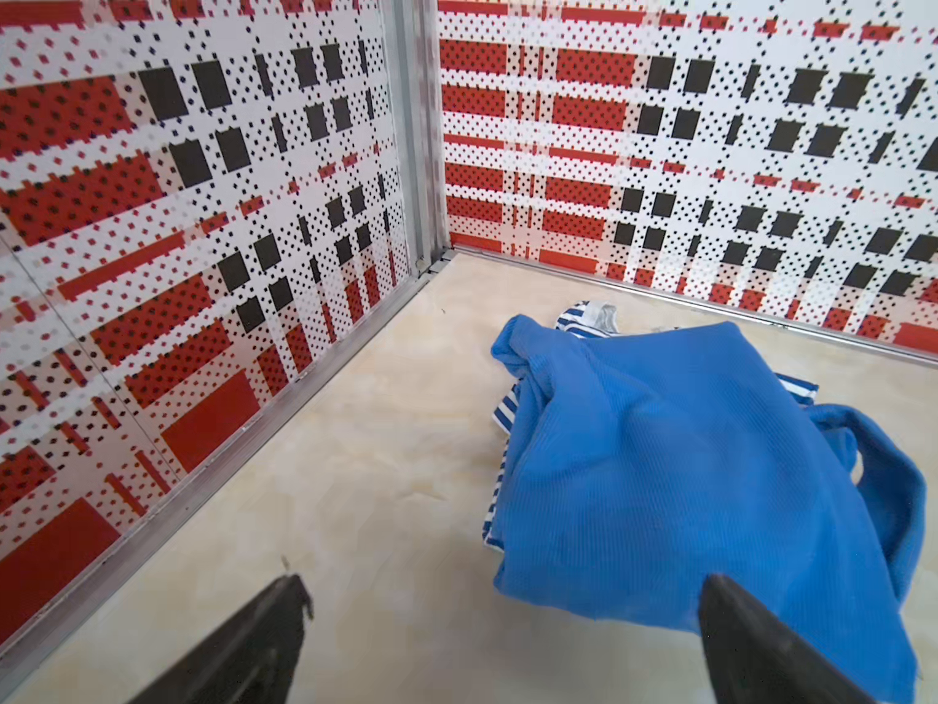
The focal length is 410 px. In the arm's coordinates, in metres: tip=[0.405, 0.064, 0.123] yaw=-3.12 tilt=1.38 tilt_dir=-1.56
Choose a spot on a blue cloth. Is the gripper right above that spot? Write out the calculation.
Blue cloth: pixel (673, 474)
Going straight down, the gripper lands: below the image
Offset right in the image ≈ 0.084 m
Offset up in the image ≈ 0.077 m
Image right, in the arm's axes = (cos(yaw), sin(yaw)) = (cos(-3.12), sin(-3.12)) = (-1.000, -0.022)
Image up, in the arm's axes = (-sin(yaw), cos(yaw)) = (0.022, -1.000)
Move = offset right × image right + offset up × image up = 0.084 × (-1.000, -0.022) + 0.077 × (0.022, -1.000) = (-0.082, -0.079) m
New position = tip + move = (0.405, 0.064) + (-0.082, -0.079) = (0.323, -0.015) m
Distance to move = √((-0.082)² + (-0.079)²) = 0.114 m
Lined up (within 0.02 m)? 0.114 ≥ 0.02, so no
